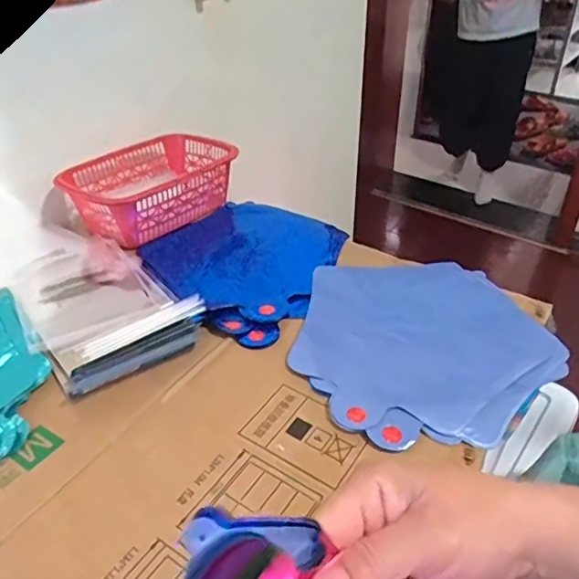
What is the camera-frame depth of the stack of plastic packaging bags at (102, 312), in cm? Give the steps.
Edge pixels: (32, 242), (195, 342)
Physical size parallel to the image plane ≈ 20.0 cm
Size in pixels = √((195 - 32)² + (342 - 242)²) = 191 px
Focal length ≈ 560 px
Distance = focal length · physical size / size in pixels = 560 · 20.0 / 191 = 58.6 cm
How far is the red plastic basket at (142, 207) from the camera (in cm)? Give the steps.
Edge pixels: (77, 212), (238, 152)
Physical size parallel to the image plane ≈ 22.4 cm
Size in pixels = √((238 - 77)² + (212 - 152)²) = 172 px
Distance = focal length · physical size / size in pixels = 560 · 22.4 / 172 = 72.9 cm
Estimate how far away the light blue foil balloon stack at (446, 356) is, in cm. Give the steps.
Edge pixels: (287, 364), (570, 355)
Physical size parallel to the image plane ≈ 26.9 cm
Size in pixels = √((570 - 287)² + (364 - 355)²) = 283 px
Distance = focal length · physical size / size in pixels = 560 · 26.9 / 283 = 53.2 cm
